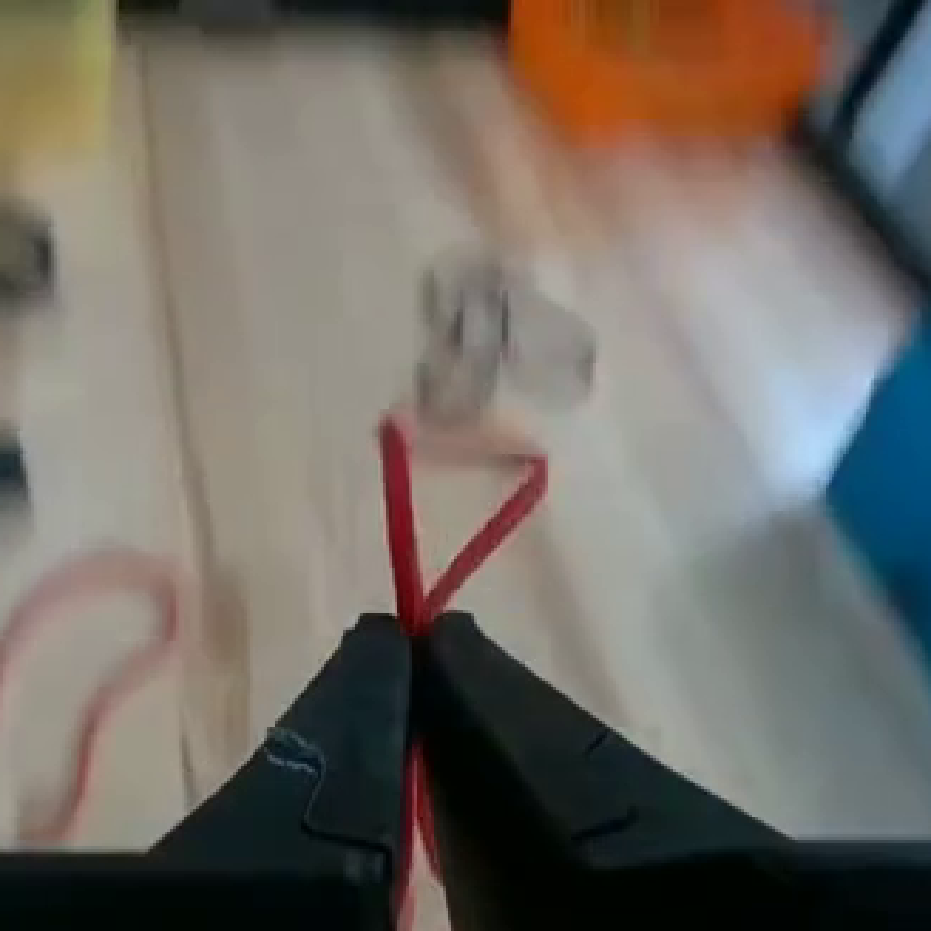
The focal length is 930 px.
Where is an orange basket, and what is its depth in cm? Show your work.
Position in the image: (699, 69)
Edges: (515, 70), (821, 70)
Size in pixels = 821 − 515 = 306 px
Actual size ≈ 15.5 cm
Distance = focal length × actual size / size in pixels = 930 × 15.5 / 306 = 47.1 cm
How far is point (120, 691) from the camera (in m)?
0.261
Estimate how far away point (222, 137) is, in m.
0.439
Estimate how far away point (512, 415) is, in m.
0.354
